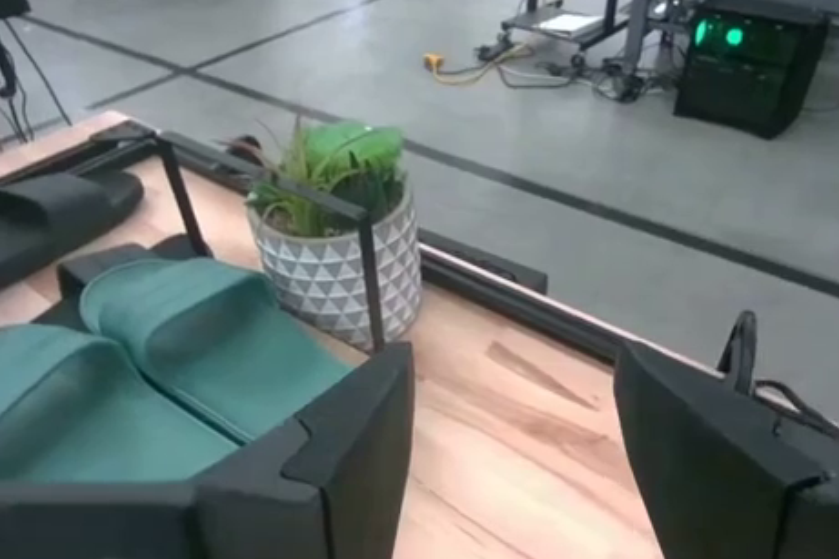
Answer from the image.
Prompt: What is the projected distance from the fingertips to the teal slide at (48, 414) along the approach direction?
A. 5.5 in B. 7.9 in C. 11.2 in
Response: B.

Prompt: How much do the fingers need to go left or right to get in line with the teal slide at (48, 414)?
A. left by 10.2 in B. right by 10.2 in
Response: A.

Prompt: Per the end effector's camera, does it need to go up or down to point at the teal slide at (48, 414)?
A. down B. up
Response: A.

